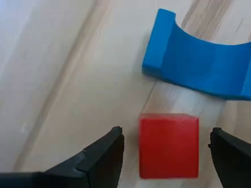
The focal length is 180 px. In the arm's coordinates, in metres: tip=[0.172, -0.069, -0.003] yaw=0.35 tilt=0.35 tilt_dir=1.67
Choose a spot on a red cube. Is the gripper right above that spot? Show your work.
Red cube: pixel (169, 146)
Going straight down, the gripper lands at: (167, 135)
Offset right in the picture ~ -0.004 m
Offset up in the picture ~ -0.001 m
Picture right, in the arm's axes = (cos(yaw), sin(yaw)) = (cos(0.35), sin(0.35)) = (0.939, 0.343)
Picture up, in the arm's axes = (-sin(yaw), cos(yaw)) = (-0.343, 0.939)
Move = offset right * picture right + offset up * picture up = -0.004 * (0.939, 0.343) + (-0.001) * (-0.343, 0.939) = (-0.003, -0.002) m
Goal = tip + move = (0.172, -0.069) + (-0.003, -0.002) = (0.169, -0.071) m
Length of the move = sqrt((-0.003)**2 + (-0.002)**2) = 0.004 m
Lined up (within 0.02 m)? 0.004 < 0.02, so yes
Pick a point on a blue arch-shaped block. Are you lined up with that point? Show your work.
Blue arch-shaped block: pixel (205, 56)
Going straight down, the gripper lands at: (167, 135)
Offset right in the picture ~ 0.021 m
Offset up in the picture ~ 0.045 m
Picture right, in the arm's axes = (cos(yaw), sin(yaw)) = (cos(0.35), sin(0.35)) = (0.939, 0.343)
Picture up, in the arm's axes = (-sin(yaw), cos(yaw)) = (-0.343, 0.939)
Move = offset right * picture right + offset up * picture up = 0.021 * (0.939, 0.343) + 0.045 * (-0.343, 0.939) = (0.004, 0.049) m
Goal = tip + move = (0.172, -0.069) + (0.004, 0.049) = (0.176, -0.020) m
Length of the move = sqrt(0.004**2 + 0.049**2) = 0.049 m
Lined up (within 0.02 m)? 0.049 >= 0.02, so no
